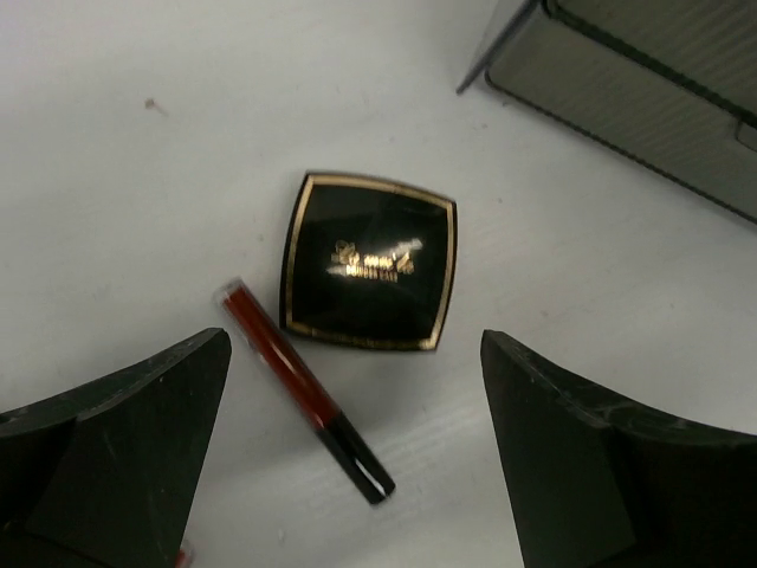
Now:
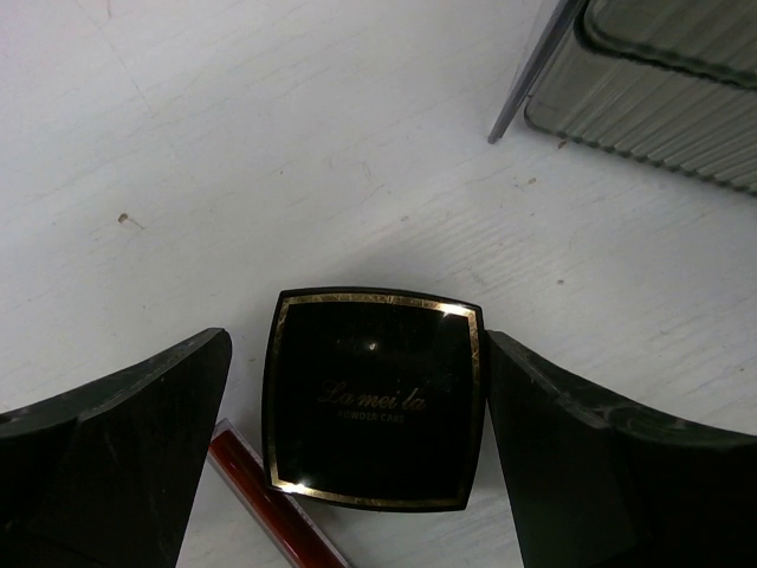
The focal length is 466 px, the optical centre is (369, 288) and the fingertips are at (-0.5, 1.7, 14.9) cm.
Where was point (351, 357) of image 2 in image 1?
[359, 226]
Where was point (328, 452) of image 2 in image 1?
[335, 300]
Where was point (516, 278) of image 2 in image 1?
[469, 193]
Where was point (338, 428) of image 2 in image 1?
[346, 281]
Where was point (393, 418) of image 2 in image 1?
[389, 276]
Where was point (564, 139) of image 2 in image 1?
[510, 97]
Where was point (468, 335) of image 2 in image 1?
[447, 221]
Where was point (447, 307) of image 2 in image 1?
[432, 199]
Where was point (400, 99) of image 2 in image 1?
[393, 51]
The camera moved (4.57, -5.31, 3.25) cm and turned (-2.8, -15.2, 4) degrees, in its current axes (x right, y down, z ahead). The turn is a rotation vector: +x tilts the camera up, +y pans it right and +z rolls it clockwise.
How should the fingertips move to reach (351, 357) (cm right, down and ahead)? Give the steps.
Same point in image 1: (359, 226)
Lens distortion: small
With the camera's turn undone = (359, 226) rotated by (2.8, 15.2, -4) degrees = (480, 197)
Disparity in y = 197 − 357 = -160 px
Pixels from centre = 197 − 288 = -91 px
Depth = (focal length × move down − pixels from centre × move ahead) ÷ disparity = (466 × (-5.31) − (-91) × 3.25) ÷ (-160) = (-2474.46 − (-295.75)) ÷ (-160) = -2178.71 ÷ (-160) = 13.6 cm
Right of the camera = (x − centre x) × depth ÷ focal length = (351 − 369) × 13.6 ÷ 466 = -0.5 cm
Down from the camera = (y − centre y) × depth ÷ focal length = (357 − 288) × 13.6 ÷ 466 = 2.0 cm
Offset = (right, down, depth) − fingertips = (-0.5, 2.0, 13.6) − (-0.5, 1.7, 14.9) = (0.0, 0.3, -1.3) cm
If I closed now, would that point be between the fingertips? yes
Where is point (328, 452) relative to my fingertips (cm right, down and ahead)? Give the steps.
Same point in image 1: (335, 300)
Lens distortion: small
With the camera's turn undone = (335, 300) rotated by (2.8, 15.2, -4) degrees = (460, 275)
Disparity in y = 275 − 452 = -177 px
Pixels from centre = 275 − 288 = -13 px
Depth = (focal length × move down − pixels from centre × move ahead) ÷ disparity = (466 × (-5.31) − (-13) × 3.25) ÷ (-177) = (-2474.46 − (-42.25)) ÷ (-177) = -2432.21 ÷ (-177) = 13.7 cm
Right of the camera = (x − centre x) × depth ÷ focal length = (328 − 369) × 13.7 ÷ 466 = -1.2 cm
Down from the camera = (y − centre y) × depth ÷ focal length = (452 − 288) × 13.7 ÷ 466 = 4.8 cm
Offset = (right, down, depth) − fingertips = (-1.2, 4.8, 13.7) − (-0.5, 1.7, 14.9) = (-0.7, 3.1, -1.2) cm
If I closed now, would that point be between the fingertips? maybe
